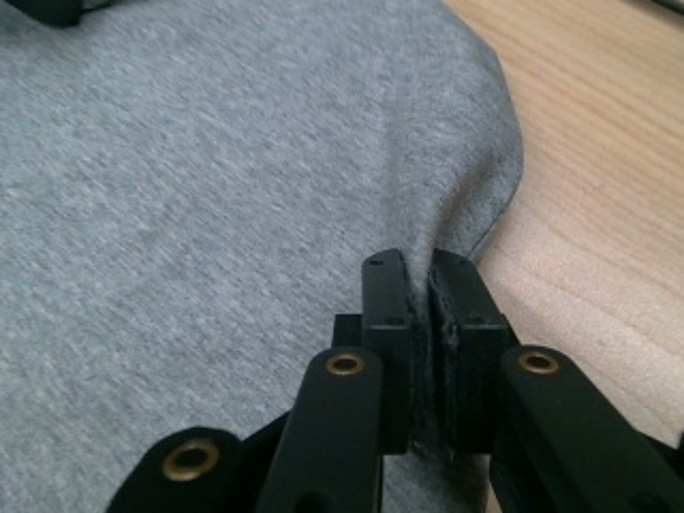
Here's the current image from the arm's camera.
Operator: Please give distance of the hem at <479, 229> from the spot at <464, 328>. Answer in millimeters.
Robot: Close to 33 mm.
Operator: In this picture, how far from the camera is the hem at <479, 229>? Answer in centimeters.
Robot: That's 9.7 cm.
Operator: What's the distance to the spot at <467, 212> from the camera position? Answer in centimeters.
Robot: Depth: 9.5 cm.
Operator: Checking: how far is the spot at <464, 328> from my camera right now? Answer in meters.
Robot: Estimated at 0.071 m.
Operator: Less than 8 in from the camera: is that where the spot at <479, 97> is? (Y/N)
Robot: Y
